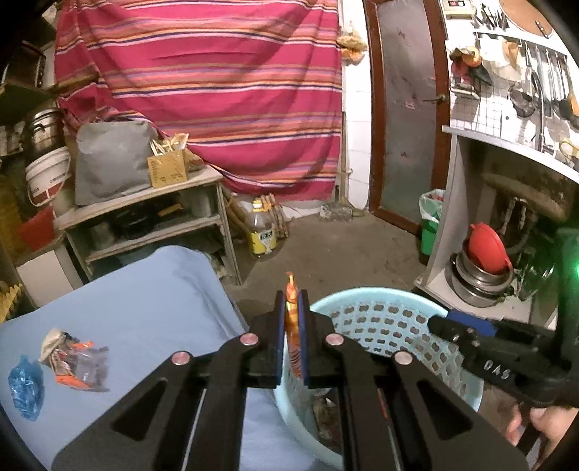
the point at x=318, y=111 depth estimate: 133 cm.
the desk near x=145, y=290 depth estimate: 34 cm.
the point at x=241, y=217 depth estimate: 127 cm.
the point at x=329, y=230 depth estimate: 157 cm.
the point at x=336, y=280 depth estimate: 111 cm.
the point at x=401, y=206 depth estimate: 150 cm.
